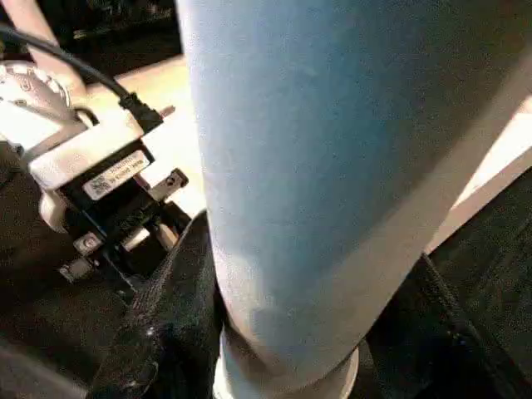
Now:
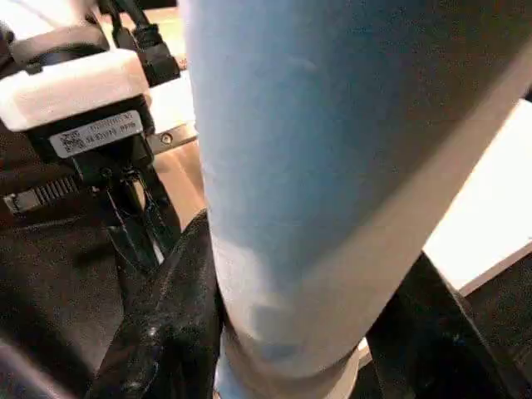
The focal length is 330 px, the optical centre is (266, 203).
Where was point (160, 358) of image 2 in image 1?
on the gripper
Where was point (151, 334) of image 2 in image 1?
on the gripper
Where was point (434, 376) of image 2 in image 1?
on the gripper
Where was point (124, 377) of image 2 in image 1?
on the gripper
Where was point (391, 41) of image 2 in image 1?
on the gripper
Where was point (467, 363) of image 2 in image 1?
on the gripper
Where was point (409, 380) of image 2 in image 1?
on the gripper
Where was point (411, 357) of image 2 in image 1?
on the gripper
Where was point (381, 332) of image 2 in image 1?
on the gripper
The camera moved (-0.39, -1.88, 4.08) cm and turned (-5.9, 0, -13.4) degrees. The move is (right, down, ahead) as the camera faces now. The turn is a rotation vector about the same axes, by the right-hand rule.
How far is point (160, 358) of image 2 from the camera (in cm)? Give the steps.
Match in image 1: it moves with the camera, so can't triangulate
Estimated depth ≈ 5.9 cm
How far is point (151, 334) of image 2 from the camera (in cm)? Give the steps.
Match in image 1: it moves with the camera, so can't triangulate
Estimated depth ≈ 6.2 cm
